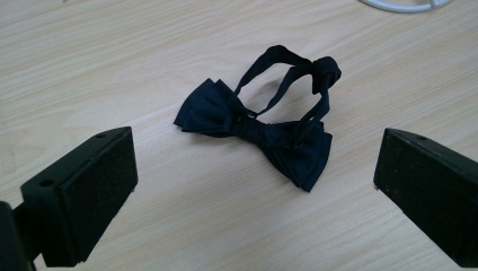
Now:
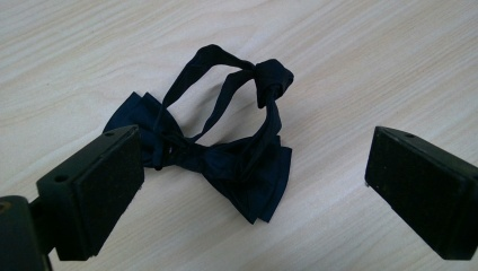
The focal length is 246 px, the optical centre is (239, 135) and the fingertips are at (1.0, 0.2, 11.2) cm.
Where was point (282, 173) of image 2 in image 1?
[323, 153]
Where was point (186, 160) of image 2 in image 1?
[248, 131]
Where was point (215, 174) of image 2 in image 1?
[271, 143]
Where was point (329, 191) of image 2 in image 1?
[361, 174]
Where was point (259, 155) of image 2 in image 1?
[308, 132]
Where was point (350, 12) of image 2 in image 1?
[386, 35]
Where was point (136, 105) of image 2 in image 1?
[210, 88]
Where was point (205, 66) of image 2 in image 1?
[270, 61]
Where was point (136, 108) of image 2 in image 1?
[210, 90]
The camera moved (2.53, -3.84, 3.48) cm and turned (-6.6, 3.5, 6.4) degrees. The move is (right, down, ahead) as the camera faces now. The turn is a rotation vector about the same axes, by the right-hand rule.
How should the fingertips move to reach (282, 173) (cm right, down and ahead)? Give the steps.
In image 1: (323, 153)
Lens distortion: small
Corrected for the turn = (323, 153) rotated by (6.6, -3.5, -6.4) degrees = (306, 116)
Parallax in y = 116 - 173 = -57 px
Pixels from centre = 116 - 135 = -19 px
Depth = (focal length · move down - pixels from centre · move ahead) / parallax = (246 · (-3.84) - (-19) · 3.48) / (-57) = (-944.64 - (-66.12)) / (-57) = -878.52 / (-57) = 15.4 cm
Right of the camera = (x - centre x) · depth / focal length = (282 - 239) · 15.4 / 246 = 2.7 cm
Down from the camera = (y - centre y) · depth / focal length = (173 - 135) · 15.4 / 246 = 2.4 cm
Offset = (right, down, depth) - fingertips = (2.7, 2.4, 15.4) - (1.0, 0.2, 11.2) = (1.7, 2.2, 4.2) cm
Between the fingers? no
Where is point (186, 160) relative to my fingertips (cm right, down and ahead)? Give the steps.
In image 1: (248, 131)
Lens distortion: small
Corrected for the turn = (248, 131) rotated by (6.6, -3.5, -6.4) degrees = (231, 102)
Parallax in y = 102 - 160 = -58 px
Pixels from centre = 102 - 135 = -33 px
Depth = (focal length · move down - pixels from centre · move ahead) / parallax = (246 · (-3.84) - (-33) · 3.48) / (-58) = (-944.64 - (-114.84)) / (-58) = -829.8 / (-58) = 14.3 cm
Right of the camera = (x - centre x) · depth / focal length = (186 - 239) · 14.3 / 246 = -3.1 cm
Down from the camera = (y - centre y) · depth / focal length = (160 - 135) · 14.3 / 246 = 1.5 cm
Offset = (right, down, depth) - fingertips = (-3.1, 1.5, 14.3) - (1.0, 0.2, 11.2) = (-4.1, 1.3, 3.1) cm
Between the fingers? no
